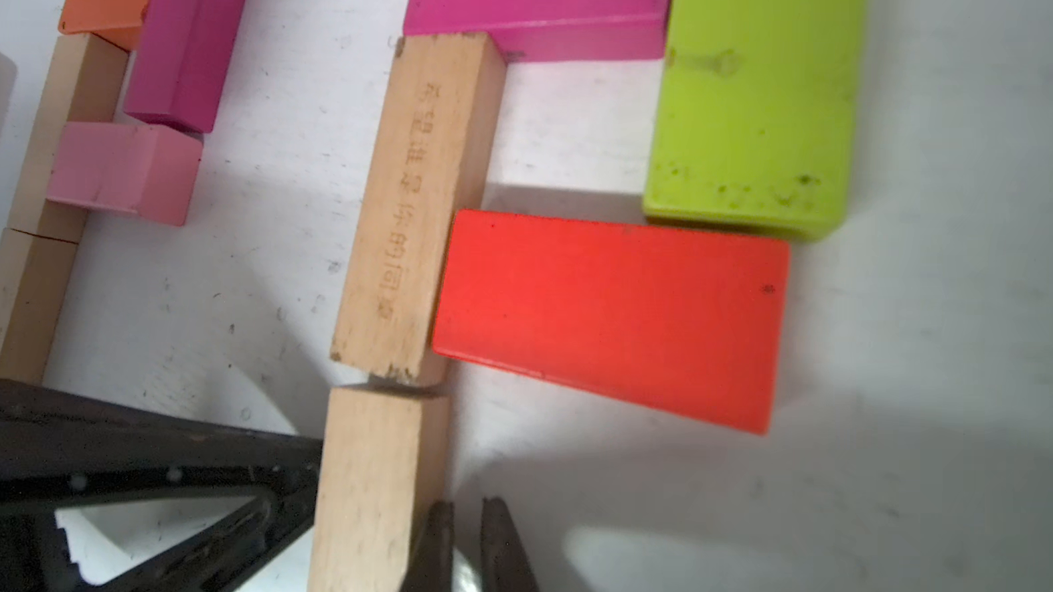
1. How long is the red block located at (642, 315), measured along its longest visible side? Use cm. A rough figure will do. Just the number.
6
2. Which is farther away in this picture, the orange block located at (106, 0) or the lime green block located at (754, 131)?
orange block
